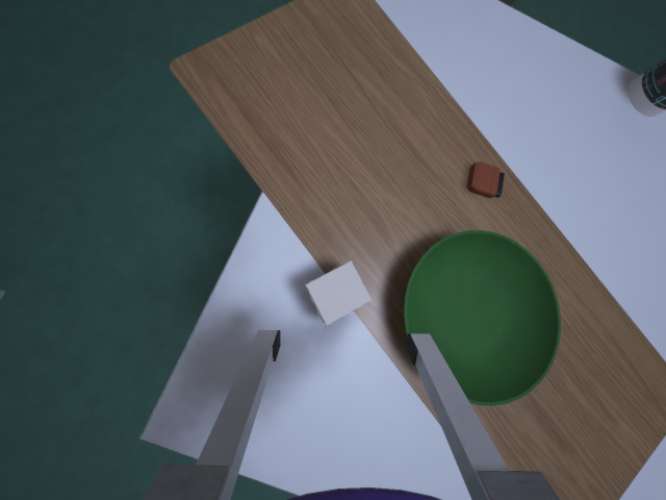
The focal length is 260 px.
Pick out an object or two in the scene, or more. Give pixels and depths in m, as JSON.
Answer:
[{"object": "plug", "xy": [485, 180], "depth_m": 0.291}, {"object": "bowl", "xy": [486, 314], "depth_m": 0.276}, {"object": "block", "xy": [337, 293], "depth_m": 0.211}]

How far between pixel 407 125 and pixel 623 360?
14.45 inches

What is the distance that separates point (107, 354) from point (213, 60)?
3.383 ft

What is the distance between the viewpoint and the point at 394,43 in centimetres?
31.6

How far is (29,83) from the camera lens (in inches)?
37.97

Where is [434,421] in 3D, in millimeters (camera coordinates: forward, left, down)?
(256, -101, 170)

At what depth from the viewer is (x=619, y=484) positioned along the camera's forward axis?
0.272m

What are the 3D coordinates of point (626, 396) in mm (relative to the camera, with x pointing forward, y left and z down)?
(289, -330, 164)

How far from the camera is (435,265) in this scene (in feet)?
0.876

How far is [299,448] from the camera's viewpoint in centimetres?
23.6

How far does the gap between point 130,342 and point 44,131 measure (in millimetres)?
839

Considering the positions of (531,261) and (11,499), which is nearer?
(531,261)

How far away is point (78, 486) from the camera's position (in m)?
0.808

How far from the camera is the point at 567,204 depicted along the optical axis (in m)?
0.316

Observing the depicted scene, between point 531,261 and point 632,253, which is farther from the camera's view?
point 632,253

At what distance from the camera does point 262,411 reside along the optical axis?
236mm

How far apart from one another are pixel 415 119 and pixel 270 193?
0.192 m

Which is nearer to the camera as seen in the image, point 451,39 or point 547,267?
point 547,267
